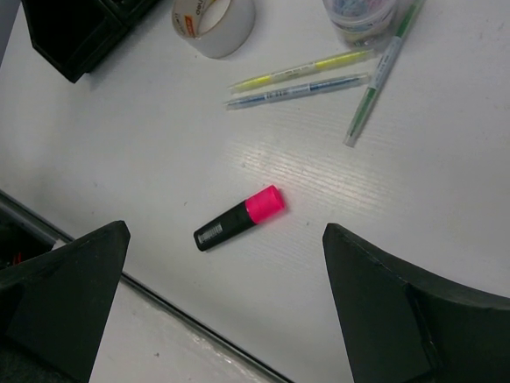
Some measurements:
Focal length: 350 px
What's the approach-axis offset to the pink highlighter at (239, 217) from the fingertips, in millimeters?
112 millimeters in the pointing direction.
